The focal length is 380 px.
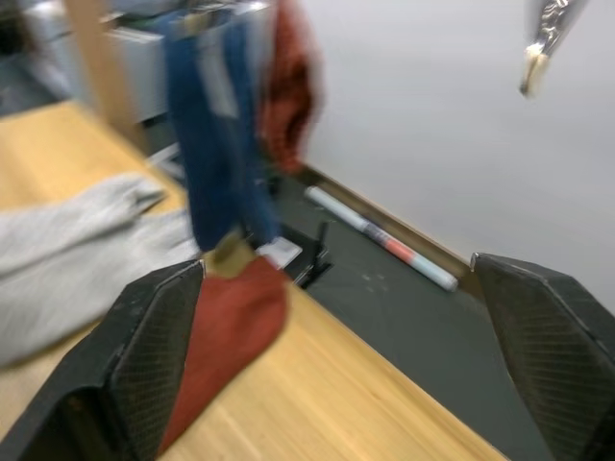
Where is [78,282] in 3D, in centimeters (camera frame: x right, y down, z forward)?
(-17.3, 4.2, 28.1)

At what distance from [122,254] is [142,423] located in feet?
0.879

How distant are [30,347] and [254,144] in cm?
20.2

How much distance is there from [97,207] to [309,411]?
26.2 centimetres

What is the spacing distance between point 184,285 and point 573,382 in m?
0.081

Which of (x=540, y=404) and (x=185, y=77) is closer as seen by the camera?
(x=540, y=404)

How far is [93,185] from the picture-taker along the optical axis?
14.26 inches

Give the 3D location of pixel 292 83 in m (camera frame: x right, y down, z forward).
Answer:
(-0.008, -0.080, 0.208)

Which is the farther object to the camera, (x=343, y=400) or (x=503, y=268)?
(x=343, y=400)

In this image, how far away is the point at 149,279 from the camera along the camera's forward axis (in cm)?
8.2

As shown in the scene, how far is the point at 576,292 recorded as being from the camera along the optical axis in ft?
0.237

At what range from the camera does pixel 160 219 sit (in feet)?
1.085

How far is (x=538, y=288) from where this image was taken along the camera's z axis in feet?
0.249

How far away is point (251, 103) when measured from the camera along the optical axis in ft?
0.715

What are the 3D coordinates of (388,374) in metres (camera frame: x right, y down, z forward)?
(0.055, 0.099, 0.251)

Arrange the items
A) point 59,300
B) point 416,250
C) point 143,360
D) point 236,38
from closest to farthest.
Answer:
point 143,360 < point 236,38 < point 59,300 < point 416,250

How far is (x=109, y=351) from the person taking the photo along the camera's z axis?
2.43 inches

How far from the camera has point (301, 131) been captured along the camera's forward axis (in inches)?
9.01

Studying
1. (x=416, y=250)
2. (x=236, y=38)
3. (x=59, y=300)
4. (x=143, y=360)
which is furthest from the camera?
(x=416, y=250)

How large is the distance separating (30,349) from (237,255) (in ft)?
0.504

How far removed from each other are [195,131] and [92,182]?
0.735 feet

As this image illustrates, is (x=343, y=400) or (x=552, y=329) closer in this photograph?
(x=552, y=329)

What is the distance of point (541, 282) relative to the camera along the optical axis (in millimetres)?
75
